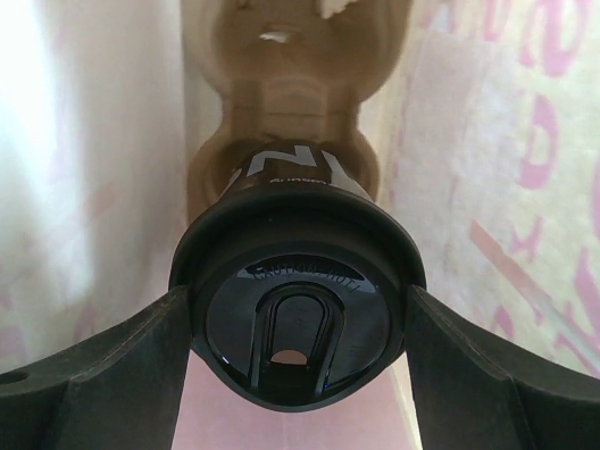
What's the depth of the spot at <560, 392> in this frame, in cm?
6.2 cm
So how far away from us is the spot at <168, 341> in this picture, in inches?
4.3 in
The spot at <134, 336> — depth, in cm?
9.5 cm
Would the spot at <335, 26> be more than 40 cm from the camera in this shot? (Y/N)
N
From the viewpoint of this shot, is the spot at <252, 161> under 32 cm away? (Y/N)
Y
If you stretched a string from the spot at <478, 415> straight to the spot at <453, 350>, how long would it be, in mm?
16 mm
